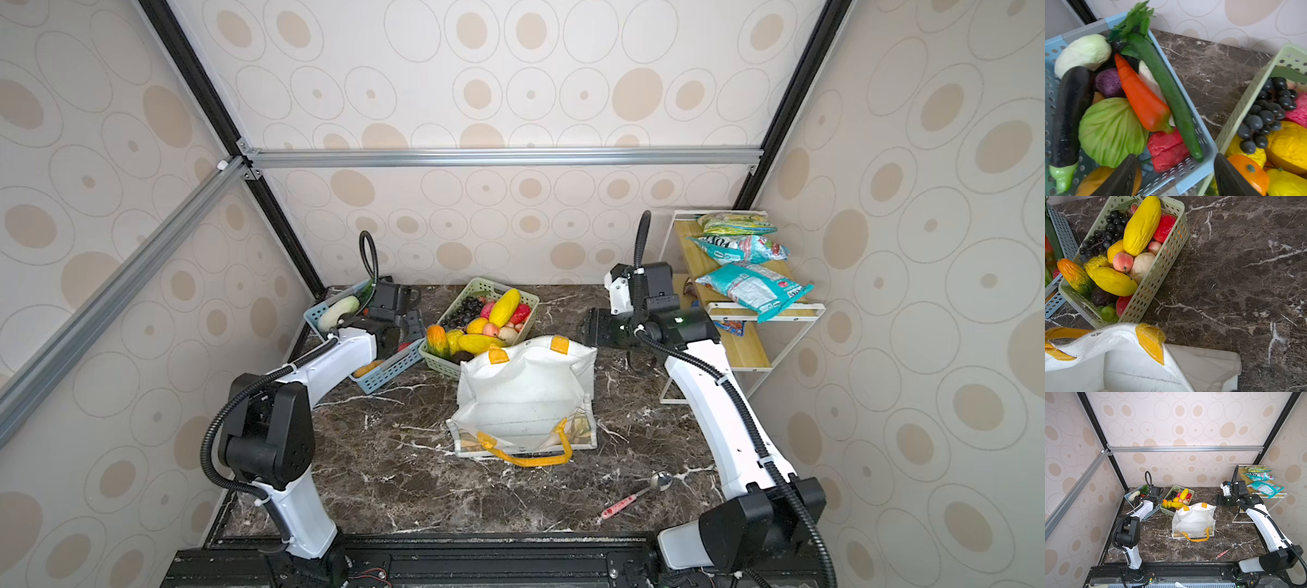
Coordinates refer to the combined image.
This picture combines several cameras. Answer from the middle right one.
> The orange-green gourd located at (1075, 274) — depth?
405 millimetres
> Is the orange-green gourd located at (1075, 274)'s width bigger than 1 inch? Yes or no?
yes
